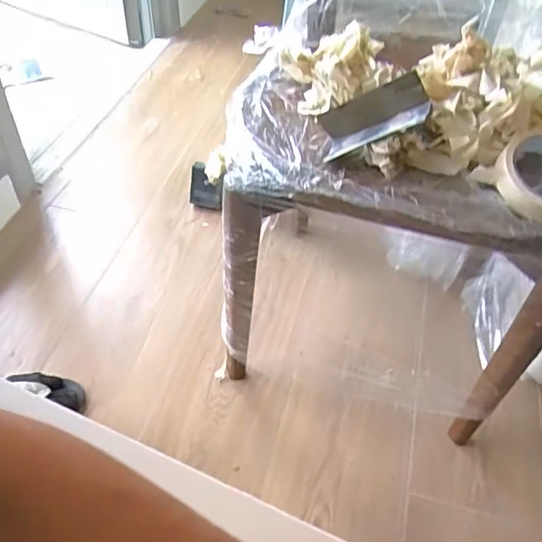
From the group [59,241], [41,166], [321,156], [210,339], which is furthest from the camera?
[41,166]

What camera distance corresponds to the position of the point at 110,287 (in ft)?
3.310

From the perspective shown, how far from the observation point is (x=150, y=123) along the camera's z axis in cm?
135.7

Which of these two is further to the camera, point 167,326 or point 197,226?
point 197,226

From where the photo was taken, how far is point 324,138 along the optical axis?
1.996ft

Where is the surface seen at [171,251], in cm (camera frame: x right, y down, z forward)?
(-20.2, -3.9, 107.2)

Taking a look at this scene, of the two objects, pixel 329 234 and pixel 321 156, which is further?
pixel 329 234

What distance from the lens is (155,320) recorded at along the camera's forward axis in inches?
37.95

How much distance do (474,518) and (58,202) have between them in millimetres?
986

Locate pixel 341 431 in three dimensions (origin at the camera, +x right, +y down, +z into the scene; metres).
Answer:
(0.109, 0.247, 0.817)

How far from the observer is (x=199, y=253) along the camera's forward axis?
1082mm

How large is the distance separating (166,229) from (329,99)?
57.8 cm

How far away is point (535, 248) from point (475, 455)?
16.75 inches

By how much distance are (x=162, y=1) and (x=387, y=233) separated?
1.534 meters

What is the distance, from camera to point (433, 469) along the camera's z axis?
787mm

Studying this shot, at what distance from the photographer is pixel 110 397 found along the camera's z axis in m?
0.848

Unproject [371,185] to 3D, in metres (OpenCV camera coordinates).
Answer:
(0.106, -0.089, 0.557)

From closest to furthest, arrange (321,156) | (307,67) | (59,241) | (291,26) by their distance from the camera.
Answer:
(321,156) → (307,67) → (291,26) → (59,241)

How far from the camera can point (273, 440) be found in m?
0.812

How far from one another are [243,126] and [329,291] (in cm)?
51.0

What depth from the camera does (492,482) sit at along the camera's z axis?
2.584 feet

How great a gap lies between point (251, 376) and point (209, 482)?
1.279 ft

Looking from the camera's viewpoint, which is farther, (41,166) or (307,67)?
(41,166)
